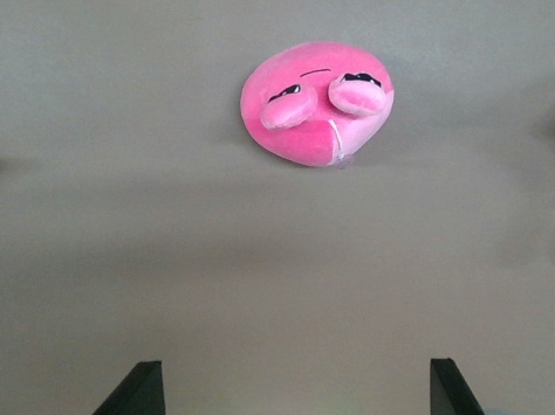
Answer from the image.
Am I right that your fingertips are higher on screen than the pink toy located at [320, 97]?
No
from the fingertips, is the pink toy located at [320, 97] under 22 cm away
No
